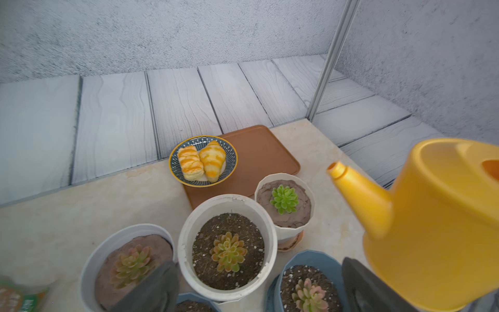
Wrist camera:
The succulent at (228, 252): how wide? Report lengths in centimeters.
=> Roughly 5.7 centimeters.
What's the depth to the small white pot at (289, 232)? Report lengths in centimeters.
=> It's about 35.0 centimeters away.
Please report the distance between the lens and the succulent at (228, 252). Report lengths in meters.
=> Somewhere near 0.304 meters.
